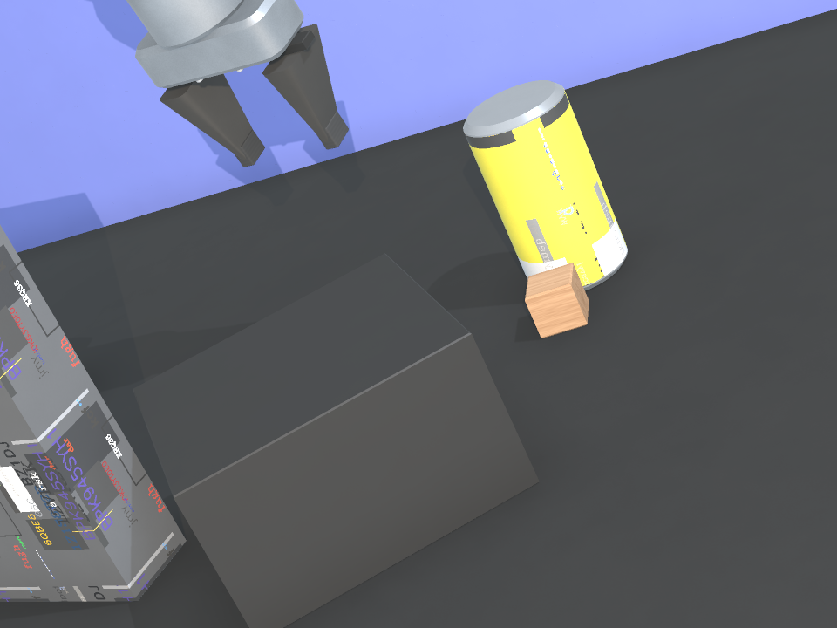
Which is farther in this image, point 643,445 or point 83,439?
point 83,439

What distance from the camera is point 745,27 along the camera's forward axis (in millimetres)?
1220

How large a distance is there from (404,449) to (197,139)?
0.731 meters

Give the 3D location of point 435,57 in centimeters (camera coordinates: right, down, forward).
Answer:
(1.5, -22.1, 130.6)

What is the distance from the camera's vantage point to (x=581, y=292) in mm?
915

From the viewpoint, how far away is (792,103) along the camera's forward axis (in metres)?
1.067

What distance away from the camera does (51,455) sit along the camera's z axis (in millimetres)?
802

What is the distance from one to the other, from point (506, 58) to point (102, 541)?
626mm

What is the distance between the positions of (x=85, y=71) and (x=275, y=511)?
0.781m

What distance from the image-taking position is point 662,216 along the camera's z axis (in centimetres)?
99.4

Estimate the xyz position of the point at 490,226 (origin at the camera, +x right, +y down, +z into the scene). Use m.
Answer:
(0.052, -0.063, 1.098)

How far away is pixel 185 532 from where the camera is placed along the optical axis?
88.8 centimetres

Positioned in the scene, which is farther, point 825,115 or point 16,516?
point 825,115

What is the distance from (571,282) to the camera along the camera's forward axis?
898 mm

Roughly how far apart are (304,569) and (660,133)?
0.507 metres

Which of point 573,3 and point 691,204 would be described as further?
point 573,3

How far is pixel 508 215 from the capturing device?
934 millimetres

